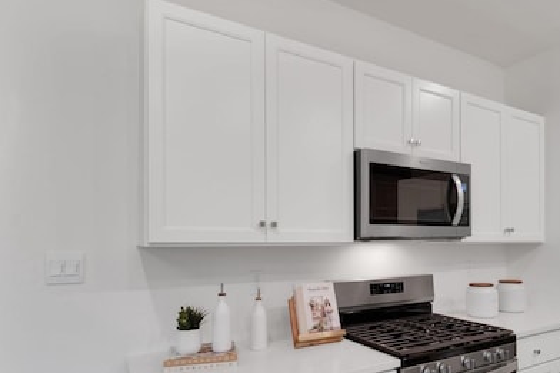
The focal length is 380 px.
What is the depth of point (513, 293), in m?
2.566
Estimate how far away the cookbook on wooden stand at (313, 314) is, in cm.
183.3
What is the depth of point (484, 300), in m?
2.410
